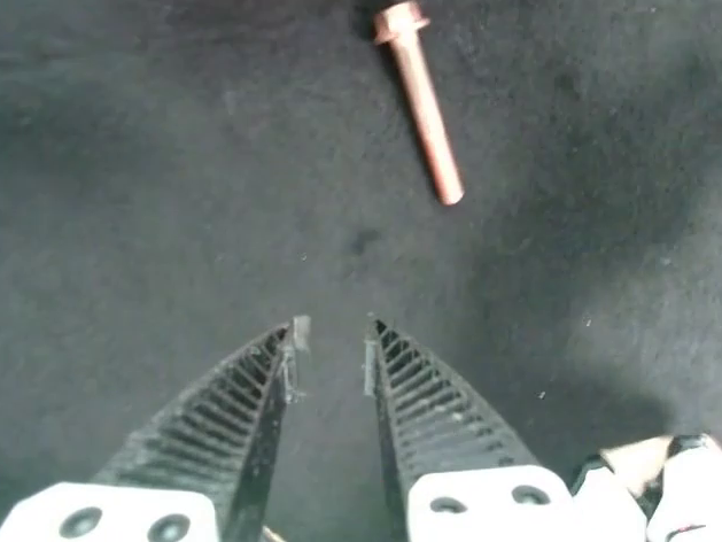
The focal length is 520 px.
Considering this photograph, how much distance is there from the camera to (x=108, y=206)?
0.199 meters

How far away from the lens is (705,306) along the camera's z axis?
0.235 meters

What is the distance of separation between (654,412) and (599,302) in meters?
0.062

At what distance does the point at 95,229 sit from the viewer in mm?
200

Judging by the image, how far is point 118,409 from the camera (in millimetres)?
216

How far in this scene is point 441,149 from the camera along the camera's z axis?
0.205 m

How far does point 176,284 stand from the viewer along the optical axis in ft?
0.680

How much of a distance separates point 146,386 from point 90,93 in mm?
117

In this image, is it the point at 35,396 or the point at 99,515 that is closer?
the point at 99,515

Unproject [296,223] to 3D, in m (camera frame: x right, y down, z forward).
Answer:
(-0.026, -0.019, 0.207)

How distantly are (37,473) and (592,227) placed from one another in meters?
0.255

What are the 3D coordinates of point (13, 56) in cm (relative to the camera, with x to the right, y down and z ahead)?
(-12.7, -7.8, 18.6)

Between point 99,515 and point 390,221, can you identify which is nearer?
point 99,515

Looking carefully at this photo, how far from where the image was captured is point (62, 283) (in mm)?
203

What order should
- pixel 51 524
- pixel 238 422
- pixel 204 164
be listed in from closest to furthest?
pixel 51 524, pixel 238 422, pixel 204 164

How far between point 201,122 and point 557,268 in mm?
157

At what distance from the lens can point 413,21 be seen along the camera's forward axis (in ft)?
0.630
